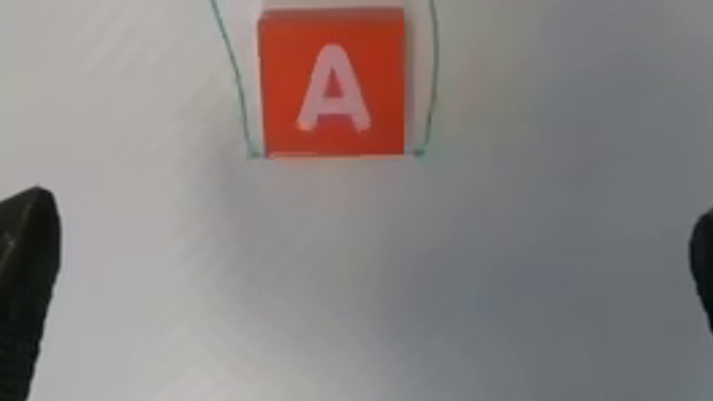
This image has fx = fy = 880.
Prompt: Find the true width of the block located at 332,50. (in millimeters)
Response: ~30 millimeters

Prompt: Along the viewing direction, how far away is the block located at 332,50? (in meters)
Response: ~0.179 meters

